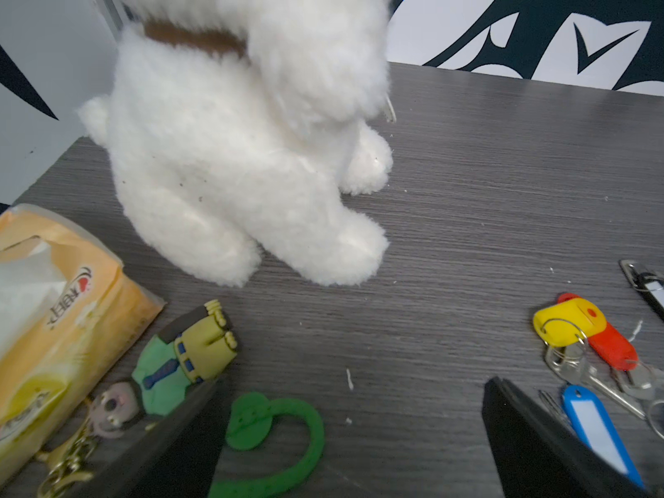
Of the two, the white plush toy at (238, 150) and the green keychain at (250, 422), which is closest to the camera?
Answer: the white plush toy
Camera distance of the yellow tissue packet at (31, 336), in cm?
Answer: ~12.6 centimeters
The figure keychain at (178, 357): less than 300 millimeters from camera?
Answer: yes
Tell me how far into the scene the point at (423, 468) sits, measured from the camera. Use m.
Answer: ~0.130 meters
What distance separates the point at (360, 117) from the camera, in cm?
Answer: ~8.8 centimeters
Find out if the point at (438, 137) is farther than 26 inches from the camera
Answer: no
